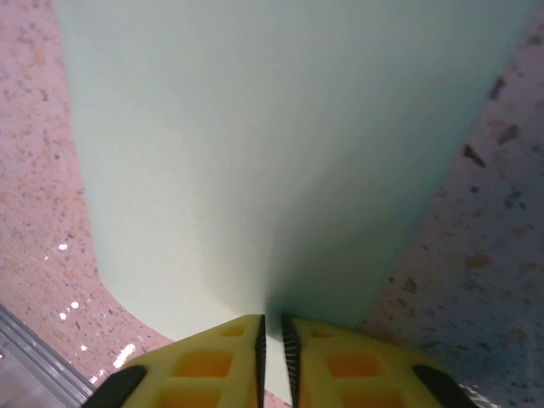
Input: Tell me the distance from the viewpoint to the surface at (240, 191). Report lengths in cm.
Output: around 7.8 cm
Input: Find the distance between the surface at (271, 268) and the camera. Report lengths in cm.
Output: around 8.3 cm
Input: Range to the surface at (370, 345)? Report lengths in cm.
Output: around 7.1 cm
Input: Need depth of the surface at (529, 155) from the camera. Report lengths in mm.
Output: around 48 mm
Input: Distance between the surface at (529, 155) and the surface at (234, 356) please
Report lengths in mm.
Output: around 62 mm
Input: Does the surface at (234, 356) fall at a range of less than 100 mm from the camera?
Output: yes
